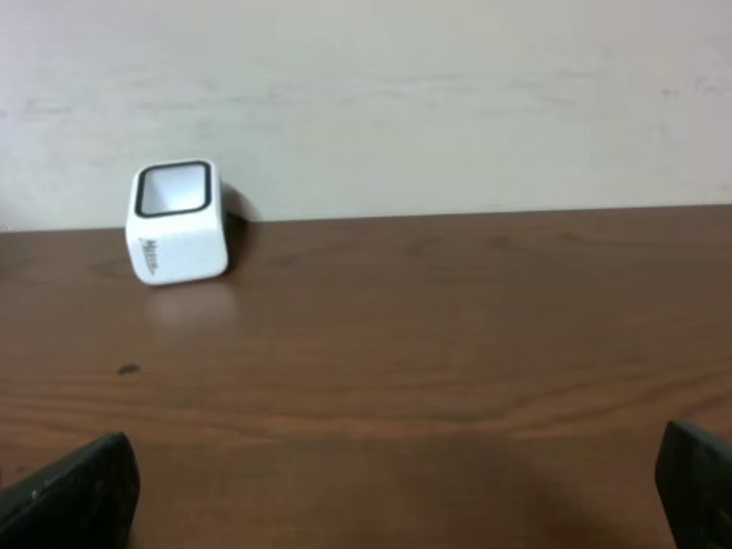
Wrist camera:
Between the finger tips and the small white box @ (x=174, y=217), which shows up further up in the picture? The small white box @ (x=174, y=217)
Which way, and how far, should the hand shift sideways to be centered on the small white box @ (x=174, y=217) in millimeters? 197 millimeters to the left
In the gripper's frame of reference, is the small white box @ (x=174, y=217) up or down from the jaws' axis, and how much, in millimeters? 68 millimeters down
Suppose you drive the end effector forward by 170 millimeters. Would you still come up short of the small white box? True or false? True
